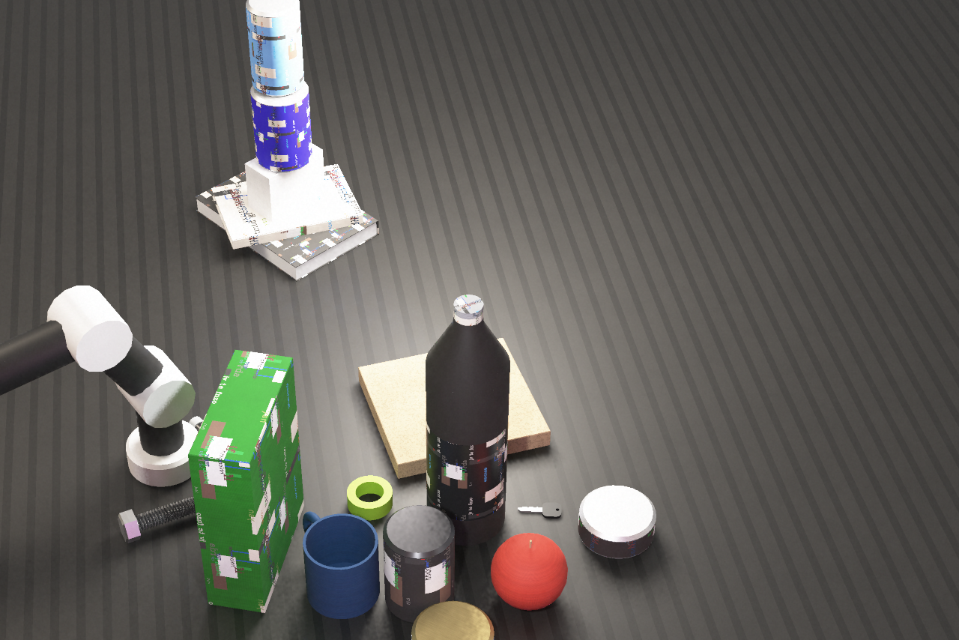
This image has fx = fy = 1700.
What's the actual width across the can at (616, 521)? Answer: Around 8 cm, I'd say.
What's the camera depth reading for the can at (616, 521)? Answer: About 186 cm from the camera.
